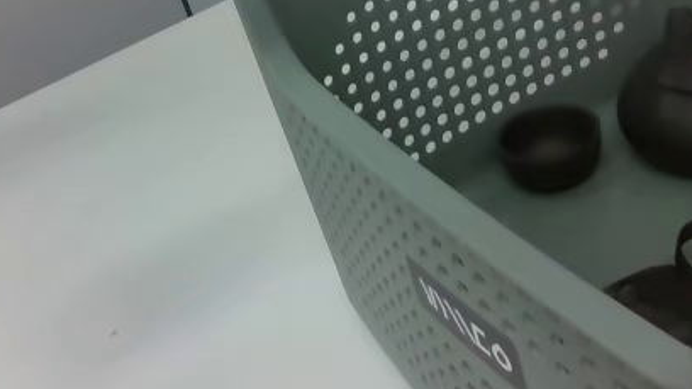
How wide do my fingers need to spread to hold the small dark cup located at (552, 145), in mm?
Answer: ~45 mm
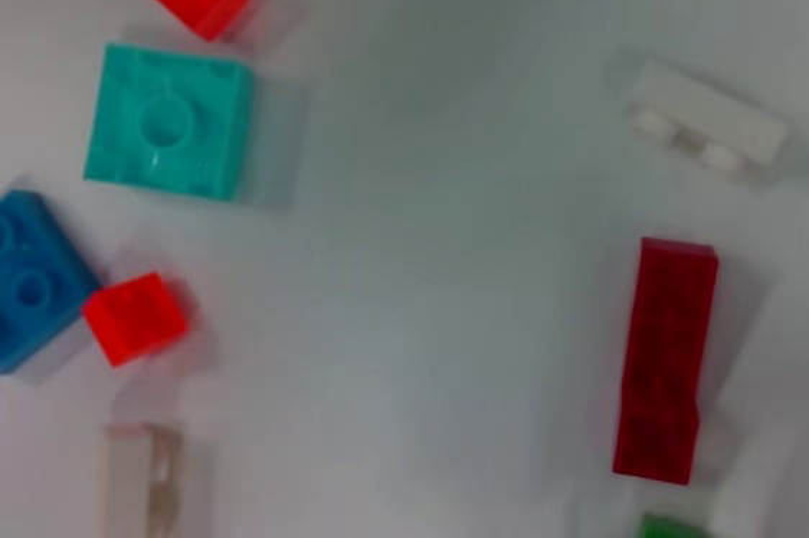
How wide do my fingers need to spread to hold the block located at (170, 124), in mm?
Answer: ~33 mm
